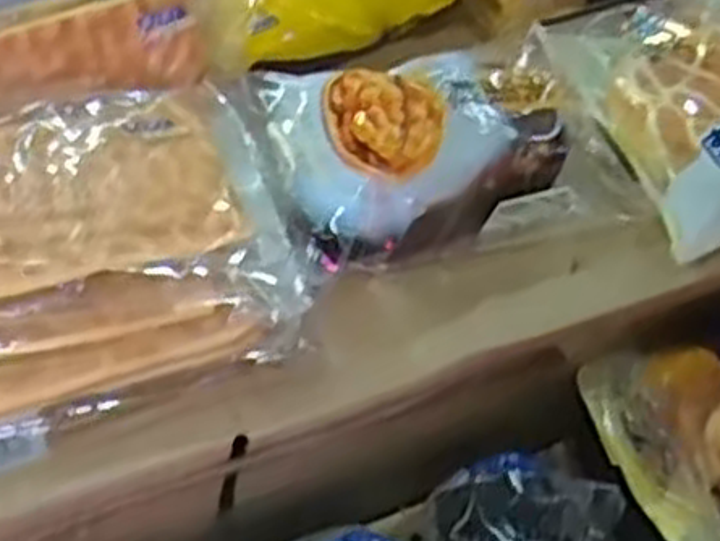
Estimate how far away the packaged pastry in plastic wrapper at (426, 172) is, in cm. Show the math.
Edges: (276, 172), (569, 142)
Physical size ≈ 11.1 cm
Size in pixels = √((569 − 276)² + (172 − 142)²) = 295 px
Focal length ≈ 1170 px
Depth = focal length × physical size / size in pixels = 1170 × 11.1 / 295 = 44.0 cm
